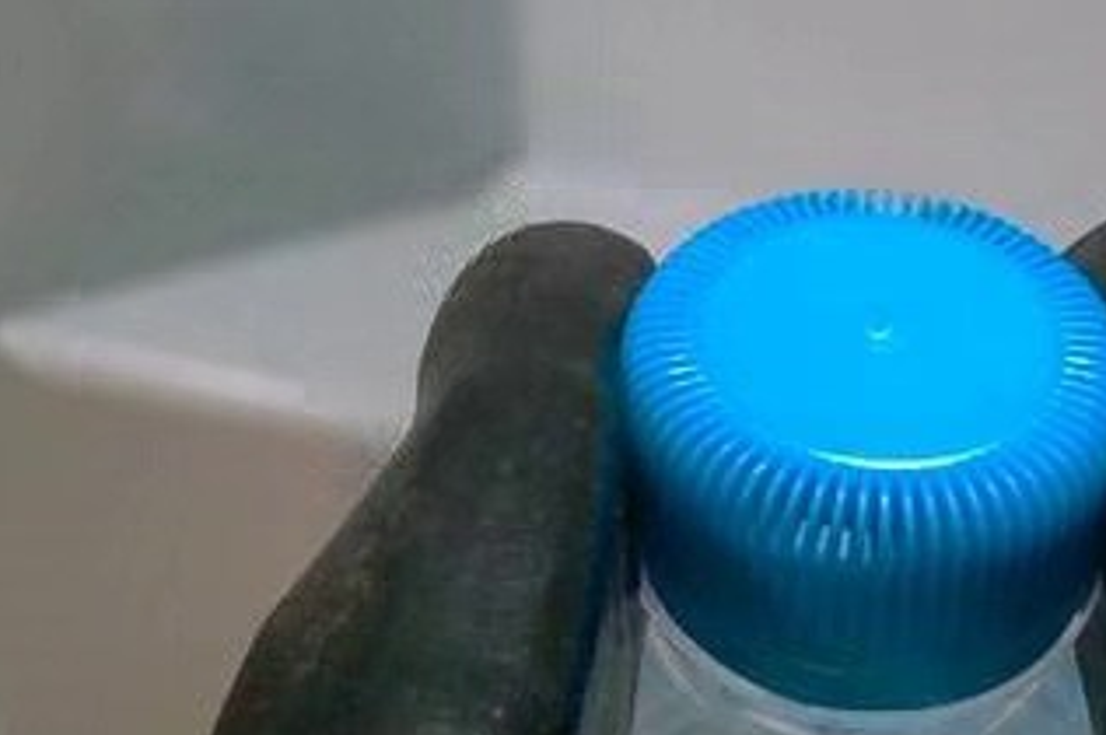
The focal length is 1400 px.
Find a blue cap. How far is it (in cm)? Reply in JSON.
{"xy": [880, 393], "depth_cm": 7.6}
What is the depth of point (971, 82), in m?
0.233
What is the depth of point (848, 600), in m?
0.073
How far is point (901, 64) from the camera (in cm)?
23.5
